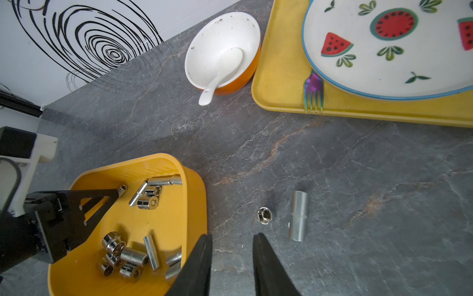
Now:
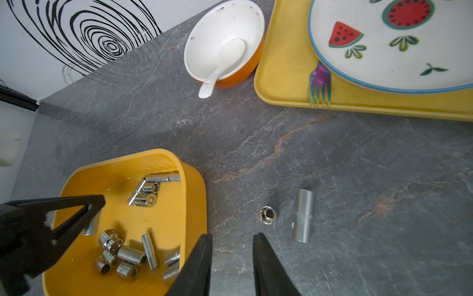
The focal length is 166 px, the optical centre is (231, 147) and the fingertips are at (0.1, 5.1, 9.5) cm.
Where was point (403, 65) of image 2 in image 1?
[390, 73]
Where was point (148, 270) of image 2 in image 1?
[150, 271]
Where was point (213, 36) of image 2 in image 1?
[212, 45]
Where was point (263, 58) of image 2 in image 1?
[260, 66]
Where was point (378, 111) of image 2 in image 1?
[367, 116]
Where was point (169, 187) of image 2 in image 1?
[171, 190]
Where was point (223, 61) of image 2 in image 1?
[221, 69]
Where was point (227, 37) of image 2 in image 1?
[226, 46]
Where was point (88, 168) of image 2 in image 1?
[92, 172]
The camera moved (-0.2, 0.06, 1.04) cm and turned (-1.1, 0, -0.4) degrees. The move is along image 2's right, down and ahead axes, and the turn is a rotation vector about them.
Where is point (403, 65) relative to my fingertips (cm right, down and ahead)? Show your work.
Match in image 1: (390, 73)
Lens distortion: small, but non-square pixels can throw off triangulation
Estimated depth ~ 16.8 cm
Right of the camera ~ 17.5 cm
Down from the camera ~ -7.8 cm
Offset = (right, down, depth) - fingertips = (17.5, -7.8, 16.8) - (0.1, 5.1, 9.5) = (17.4, -12.9, 7.3) cm
Between the fingers? no
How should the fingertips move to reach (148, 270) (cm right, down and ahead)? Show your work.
Match in image 1: (150, 271)
Lens distortion: small
Without the rotation = (150, 271) rotated by (1.1, 0, 0.4) degrees = (150, 266)
Disparity in y = 266 - 270 = -4 px, too small to triangulate
Estimated depth ~ 23.2 cm
Right of the camera ~ -11.7 cm
Down from the camera ~ 16.1 cm
Offset = (right, down, depth) - fingertips = (-11.7, 16.1, 23.2) - (0.1, 5.1, 9.5) = (-11.8, 11.0, 13.7) cm
Between the fingers? no
